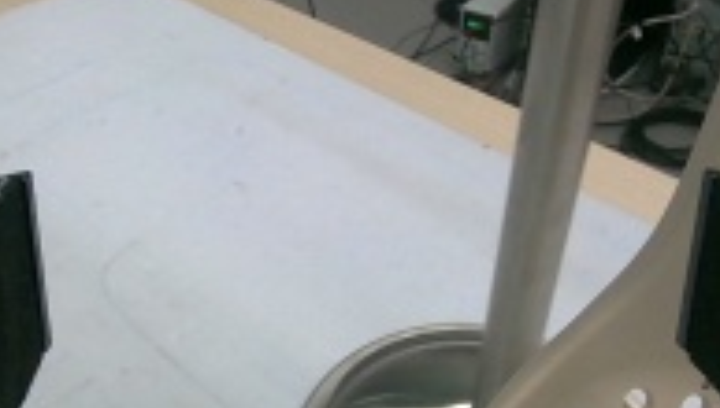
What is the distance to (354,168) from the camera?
46.5 cm

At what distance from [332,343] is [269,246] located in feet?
0.236

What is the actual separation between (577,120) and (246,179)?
28.0cm

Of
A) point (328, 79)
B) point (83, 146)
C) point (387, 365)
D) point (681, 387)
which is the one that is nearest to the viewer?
point (681, 387)

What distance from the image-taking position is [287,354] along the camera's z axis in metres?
0.355

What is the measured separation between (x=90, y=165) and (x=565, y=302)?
0.274 metres

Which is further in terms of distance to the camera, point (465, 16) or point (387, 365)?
point (465, 16)

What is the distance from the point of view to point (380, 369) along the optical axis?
346mm

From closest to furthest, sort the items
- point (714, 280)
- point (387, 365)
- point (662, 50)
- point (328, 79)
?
point (714, 280) < point (387, 365) < point (328, 79) < point (662, 50)

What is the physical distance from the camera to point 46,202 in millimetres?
436

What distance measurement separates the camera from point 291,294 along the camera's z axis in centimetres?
38.4

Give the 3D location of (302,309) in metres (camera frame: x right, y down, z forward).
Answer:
(-0.028, 0.049, 0.376)

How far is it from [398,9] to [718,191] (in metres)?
2.085

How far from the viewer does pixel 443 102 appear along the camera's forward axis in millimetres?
534

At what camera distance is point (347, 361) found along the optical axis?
351 mm

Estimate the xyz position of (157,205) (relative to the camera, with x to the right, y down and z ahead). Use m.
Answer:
(-0.112, 0.001, 0.435)

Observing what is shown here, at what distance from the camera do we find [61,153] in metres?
0.472

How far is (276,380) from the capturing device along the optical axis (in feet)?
1.127

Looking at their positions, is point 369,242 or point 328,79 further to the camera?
point 328,79

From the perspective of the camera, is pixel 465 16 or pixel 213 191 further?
pixel 465 16

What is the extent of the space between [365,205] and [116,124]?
176 mm

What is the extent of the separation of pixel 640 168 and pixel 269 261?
0.229 metres

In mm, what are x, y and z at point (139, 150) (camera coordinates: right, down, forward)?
(-134, -32, 475)
